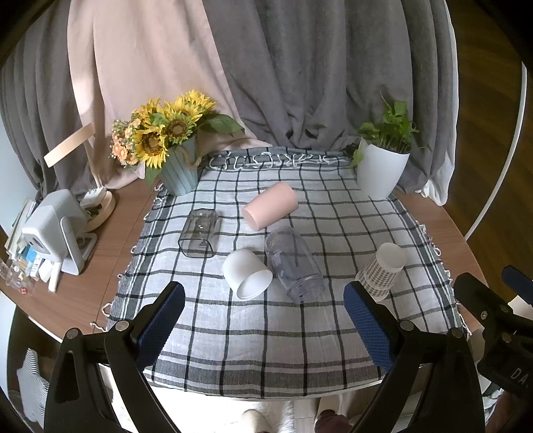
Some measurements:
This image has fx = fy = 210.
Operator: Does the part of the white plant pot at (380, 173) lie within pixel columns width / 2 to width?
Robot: yes
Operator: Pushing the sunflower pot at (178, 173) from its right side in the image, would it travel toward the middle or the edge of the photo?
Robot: the edge
